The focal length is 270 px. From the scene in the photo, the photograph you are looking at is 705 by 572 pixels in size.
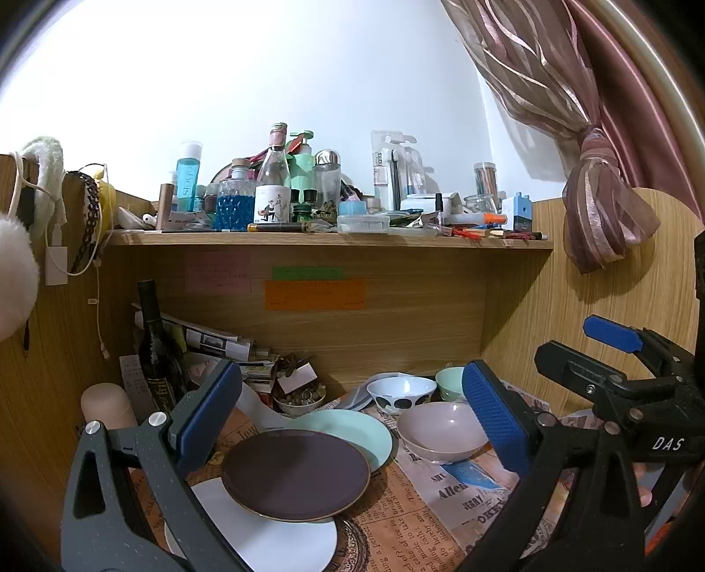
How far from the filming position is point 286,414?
18.14 inches

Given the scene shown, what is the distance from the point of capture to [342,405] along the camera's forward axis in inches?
19.54

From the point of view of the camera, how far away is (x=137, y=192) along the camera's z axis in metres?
0.45

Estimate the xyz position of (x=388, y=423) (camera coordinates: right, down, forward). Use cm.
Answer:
(7.0, 26.4, 46.1)

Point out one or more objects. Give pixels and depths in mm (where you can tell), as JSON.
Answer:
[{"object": "pinkish-grey bowl", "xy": [441, 429], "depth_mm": 410}, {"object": "mint bowl", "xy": [450, 383]}, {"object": "dark brown plate", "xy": [295, 475], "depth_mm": 292}, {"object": "white plate", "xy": [265, 537]}, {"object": "dark wine bottle", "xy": [157, 343], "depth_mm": 294}, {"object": "cluttered shelf", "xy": [331, 240], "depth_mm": 327}]

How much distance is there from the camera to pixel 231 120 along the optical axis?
0.48 metres

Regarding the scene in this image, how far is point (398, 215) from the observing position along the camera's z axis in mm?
366

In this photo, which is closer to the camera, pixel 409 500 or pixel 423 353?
pixel 409 500

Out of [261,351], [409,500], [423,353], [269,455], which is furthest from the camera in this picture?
[423,353]

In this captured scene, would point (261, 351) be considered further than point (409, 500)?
Yes

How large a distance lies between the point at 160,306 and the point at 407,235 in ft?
1.72

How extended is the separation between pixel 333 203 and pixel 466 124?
48.1cm

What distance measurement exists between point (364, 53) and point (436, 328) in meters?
0.73

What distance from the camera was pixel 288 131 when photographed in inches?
20.08

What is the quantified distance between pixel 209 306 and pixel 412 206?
44.8cm

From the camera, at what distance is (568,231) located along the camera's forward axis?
29.8cm

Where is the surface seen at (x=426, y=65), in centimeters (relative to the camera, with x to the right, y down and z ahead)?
(20.8, -61.1, 55.0)

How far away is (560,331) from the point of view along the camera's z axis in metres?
0.39
